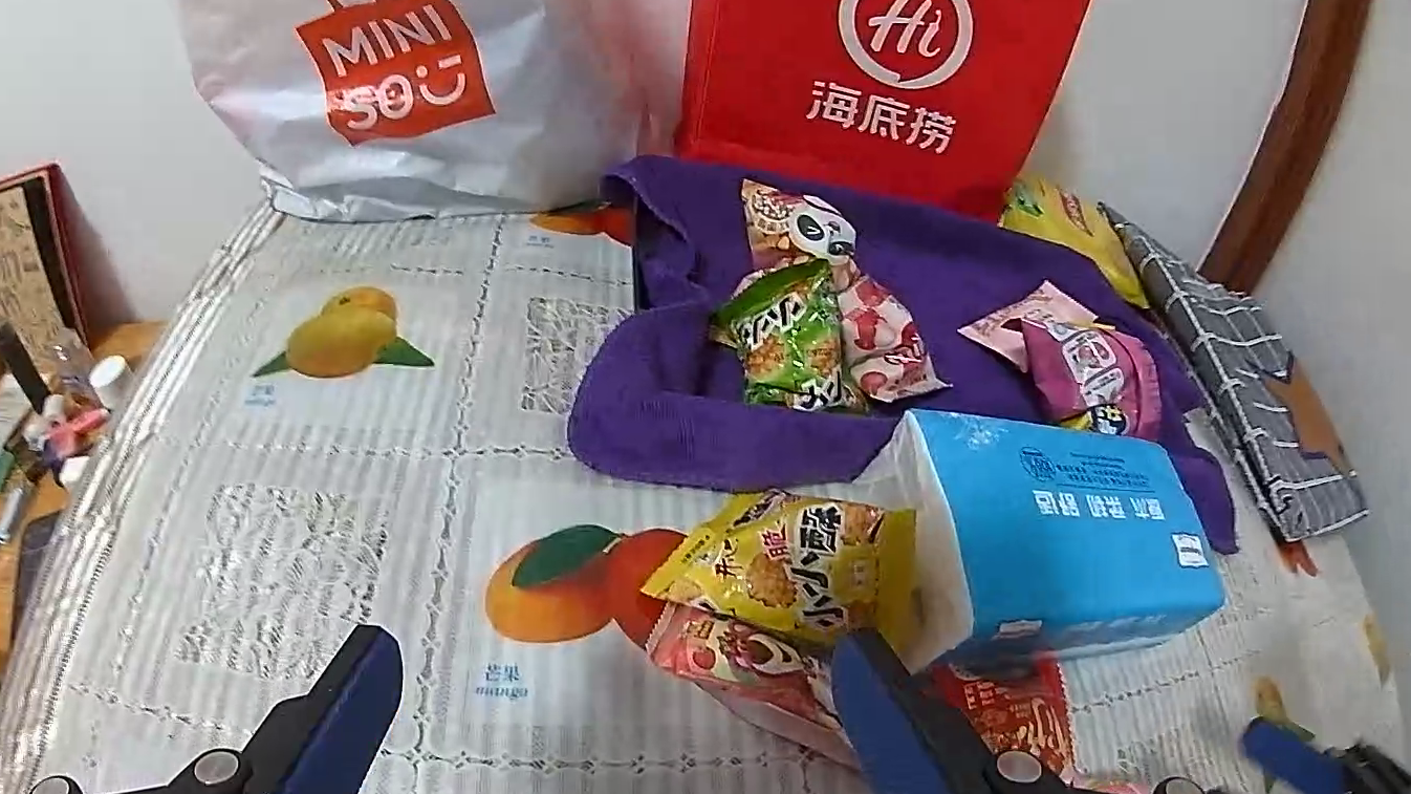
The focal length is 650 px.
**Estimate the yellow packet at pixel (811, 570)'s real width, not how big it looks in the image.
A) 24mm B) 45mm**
B)

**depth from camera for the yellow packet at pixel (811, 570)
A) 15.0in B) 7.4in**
B)

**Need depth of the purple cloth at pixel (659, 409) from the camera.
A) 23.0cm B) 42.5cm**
A)

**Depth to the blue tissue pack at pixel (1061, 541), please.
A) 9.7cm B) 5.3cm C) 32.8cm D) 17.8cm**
D)

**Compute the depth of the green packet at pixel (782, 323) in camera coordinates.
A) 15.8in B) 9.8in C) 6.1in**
B)

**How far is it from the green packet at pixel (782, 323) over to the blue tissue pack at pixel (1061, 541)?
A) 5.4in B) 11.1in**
A)

